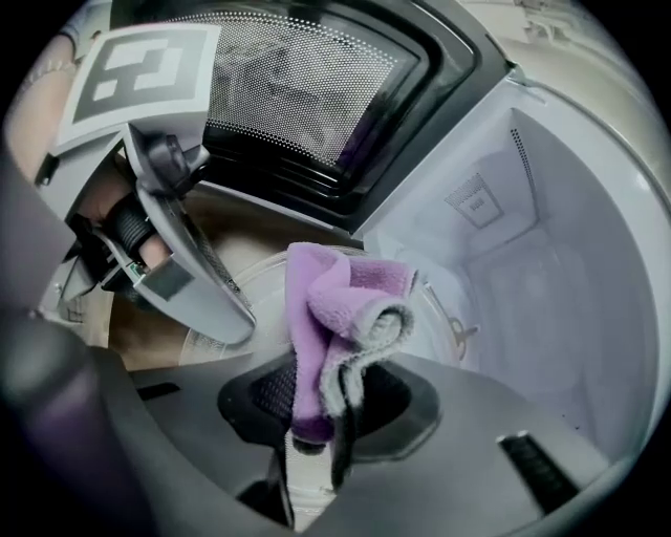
The spot at pixel (390, 207) lies at roughly 162 mm from the camera.
Relative to the spot at pixel (369, 228), the spot at pixel (476, 320) is further back by 34 mm.
From the spot at pixel (461, 362) to the spot at pixel (361, 203) it is 260 mm.
Between the spot at pixel (461, 362) and the spot at pixel (257, 320), the nearer to the camera turns out to be the spot at pixel (257, 320).
The image puts the spot at pixel (311, 232) at a depth of 207 mm.
In camera coordinates, the spot at pixel (361, 203) has a depth of 167 mm.
